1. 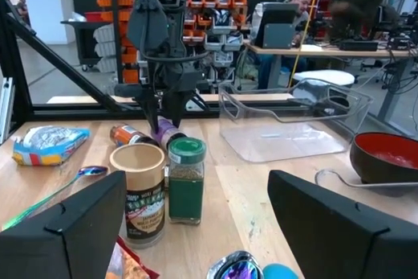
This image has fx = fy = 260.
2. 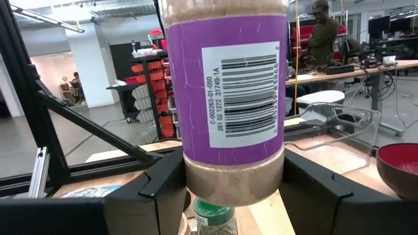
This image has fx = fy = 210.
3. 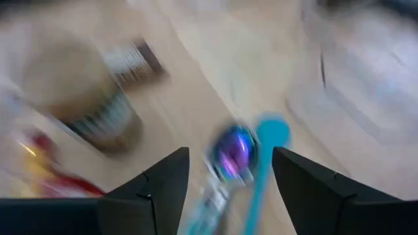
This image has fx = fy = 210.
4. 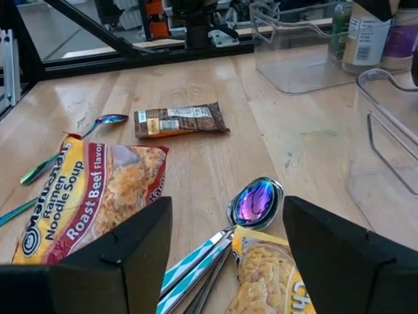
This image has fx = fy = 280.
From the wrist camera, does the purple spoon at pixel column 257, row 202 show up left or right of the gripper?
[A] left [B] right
B
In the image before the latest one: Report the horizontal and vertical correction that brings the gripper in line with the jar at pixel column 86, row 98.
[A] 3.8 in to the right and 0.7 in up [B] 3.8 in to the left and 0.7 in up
B
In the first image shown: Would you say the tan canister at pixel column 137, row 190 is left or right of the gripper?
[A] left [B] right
A
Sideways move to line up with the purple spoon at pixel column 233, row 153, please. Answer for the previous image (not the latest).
0.4 in to the right.
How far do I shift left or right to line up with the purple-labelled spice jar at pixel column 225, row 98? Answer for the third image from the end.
0.2 in to the left.
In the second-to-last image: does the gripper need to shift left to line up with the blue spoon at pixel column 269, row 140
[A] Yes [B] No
B
